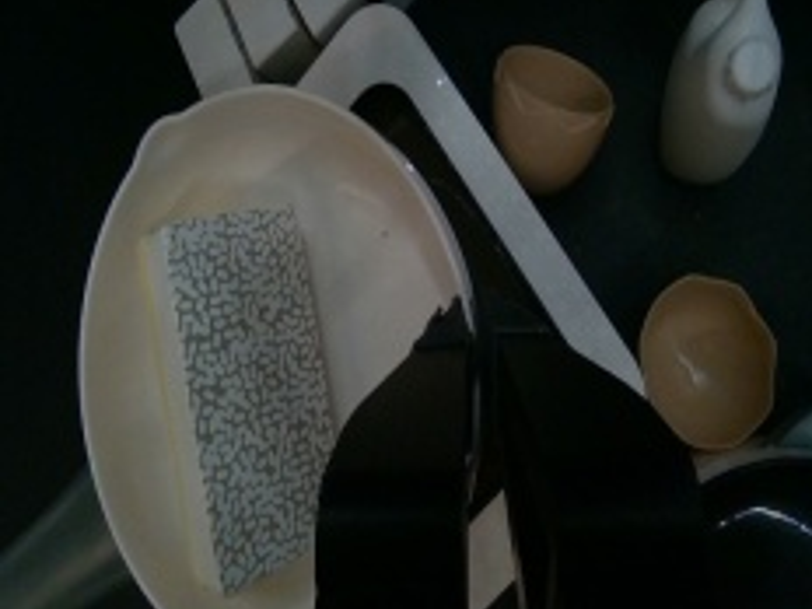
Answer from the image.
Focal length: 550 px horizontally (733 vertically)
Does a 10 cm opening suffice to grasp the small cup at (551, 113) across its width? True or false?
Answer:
true
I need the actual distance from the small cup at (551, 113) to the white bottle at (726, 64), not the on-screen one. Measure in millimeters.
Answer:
Roughly 61 mm.
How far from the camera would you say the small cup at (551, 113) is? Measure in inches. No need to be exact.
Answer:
Roughly 8 in.
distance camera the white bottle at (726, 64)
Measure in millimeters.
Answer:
About 167 mm.
